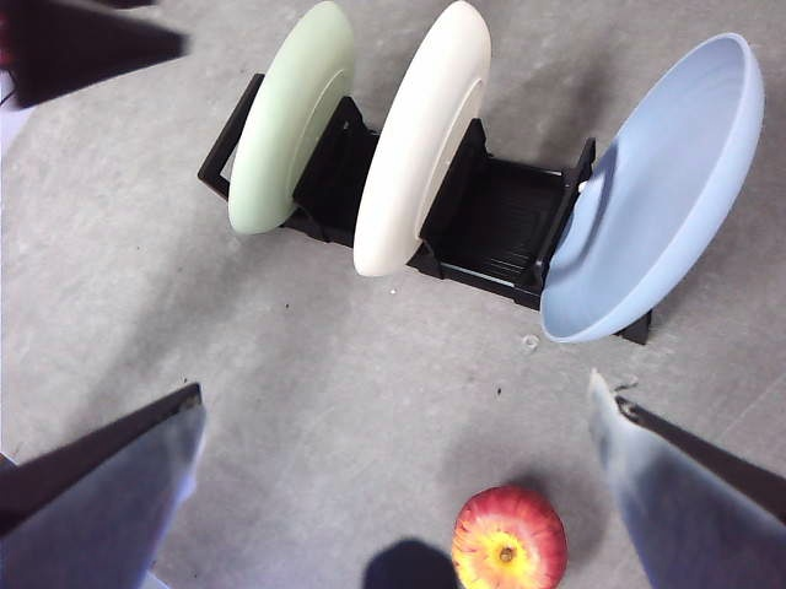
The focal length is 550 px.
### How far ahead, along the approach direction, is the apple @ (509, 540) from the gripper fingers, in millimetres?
Approximately 138 millimetres.

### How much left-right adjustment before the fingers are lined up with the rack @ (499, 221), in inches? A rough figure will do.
My estimate is 3 inches to the right.

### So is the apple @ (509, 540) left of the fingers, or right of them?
Hmm, right.

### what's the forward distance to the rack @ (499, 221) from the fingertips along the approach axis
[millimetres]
Estimated 338 millimetres.

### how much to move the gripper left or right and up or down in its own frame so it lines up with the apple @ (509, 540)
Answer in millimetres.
It's 63 millimetres to the right and 183 millimetres down in the gripper's frame.

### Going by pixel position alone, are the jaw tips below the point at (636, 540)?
No.

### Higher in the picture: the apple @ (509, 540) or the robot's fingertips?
In the picture, the robot's fingertips appear higher than the apple @ (509, 540).

